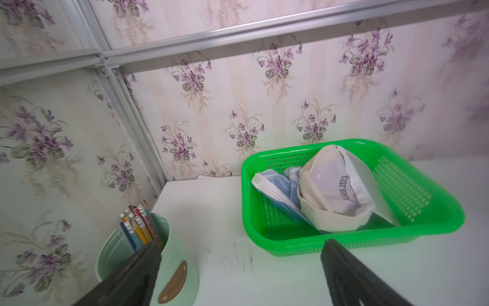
Input: Okay so which is closer to the fingers, the cap at (x=331, y=190) or the blue cloth at (x=280, y=185)?
Output: The blue cloth.
